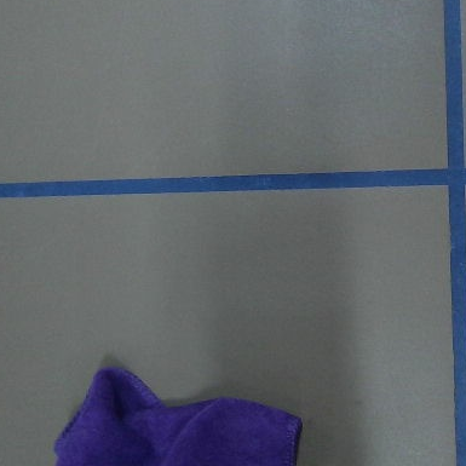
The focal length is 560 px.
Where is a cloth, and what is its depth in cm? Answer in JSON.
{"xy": [125, 443], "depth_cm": 33.7}
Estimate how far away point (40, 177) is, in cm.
37.8
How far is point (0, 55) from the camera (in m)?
0.385
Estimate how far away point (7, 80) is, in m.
0.384
